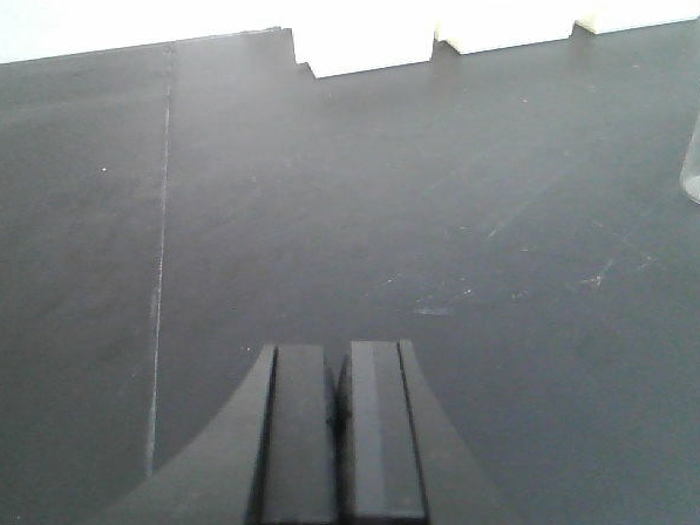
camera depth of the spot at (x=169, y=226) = 16.0 inches
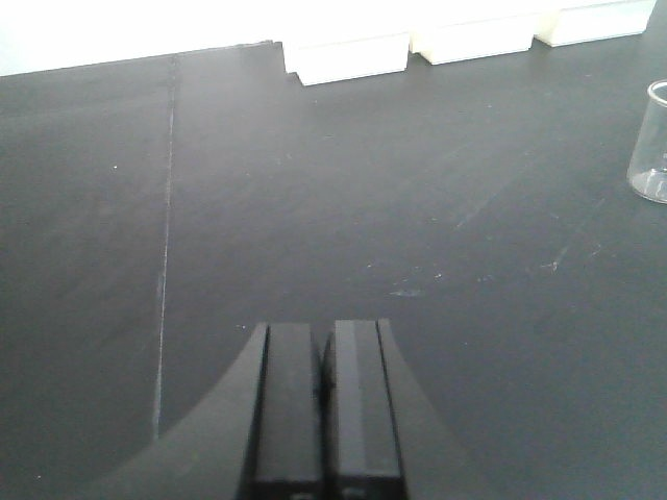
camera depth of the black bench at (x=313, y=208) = 16.0 inches
